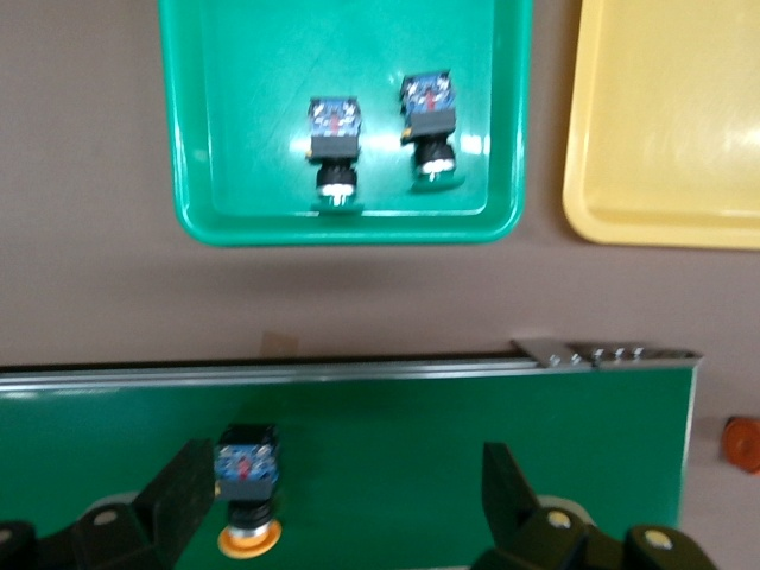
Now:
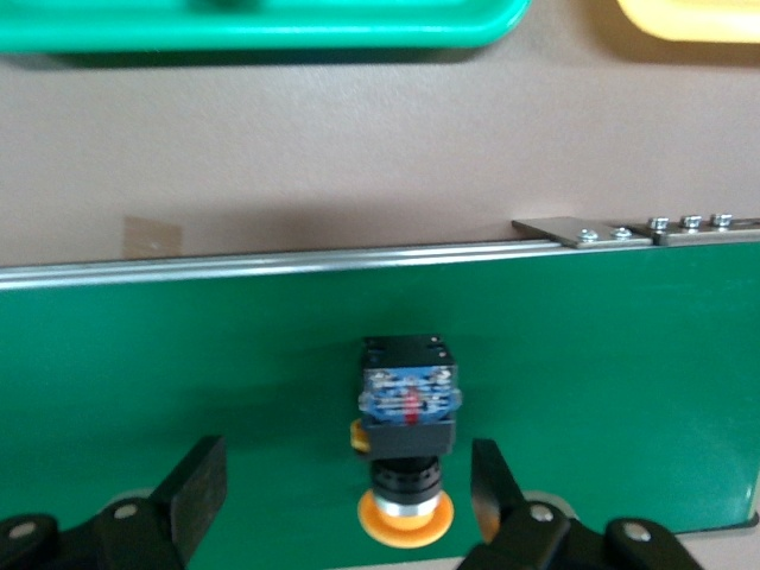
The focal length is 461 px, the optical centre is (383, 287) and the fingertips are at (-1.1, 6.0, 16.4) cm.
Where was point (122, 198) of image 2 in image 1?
[263, 321]
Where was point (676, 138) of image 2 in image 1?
[616, 291]
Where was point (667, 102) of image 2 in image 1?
[609, 270]
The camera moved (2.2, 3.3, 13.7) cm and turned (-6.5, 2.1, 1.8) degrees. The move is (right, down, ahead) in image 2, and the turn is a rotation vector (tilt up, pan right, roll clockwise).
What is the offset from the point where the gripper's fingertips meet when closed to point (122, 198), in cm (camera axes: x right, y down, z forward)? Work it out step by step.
Same point in image 1: (263, 321)
Lens distortion: small
With the camera's turn undone = (263, 321) rotated by (6.5, -2.1, -1.8) degrees = (245, 273)
Shift in x = 245 − 122 = 123 px
Pixels from centre = 245 − 383 = -138 px
Depth = (focal length × move right − pixels from centre × move ahead) ÷ shift = (461 × 2.2 − (-138) × 13.7) ÷ 123 = (1014.2 − (-1890.6)) ÷ 123 = 2904.8 ÷ 123 = 23.6 cm
Right of the camera = (x − centre x) × depth ÷ focal length = (122 − 383) × 23.6 ÷ 461 = -13.4 cm
Down from the camera = (y − centre y) × depth ÷ focal length = (198 − 287) × 23.6 ÷ 461 = -4.6 cm
From the fingertips = (right, down, depth) − fingertips = (-13.4, -4.6, 23.6) − (-1.1, 6.0, 16.4) = (-12.3, -10.6, 7.2) cm
Between the fingers? no
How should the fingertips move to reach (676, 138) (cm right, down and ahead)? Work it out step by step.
Same point in image 1: (616, 291)
Lens distortion: small
With the camera's turn undone = (616, 291) rotated by (6.5, -2.1, -1.8) degrees = (596, 232)
Shift in y = 232 − 138 = 94 px
Pixels from centre = 232 − 287 = -55 px
Depth = (focal length × move down − pixels from centre × move ahead) ÷ shift = (461 × 3.3 − (-55) × 13.7) ÷ 94 = (1521.3 − (-753.5)) ÷ 94 = 2274.8 ÷ 94 = 24.2 cm
Right of the camera ≈ 15.6 cm
Down from the camera ≈ -7.9 cm
From the fingertips = (right, down, depth) − fingertips = (15.6, -7.9, 24.2) − (-1.1, 6.0, 16.4) = (16.7, -13.9, 7.8) cm
Between the fingers? no
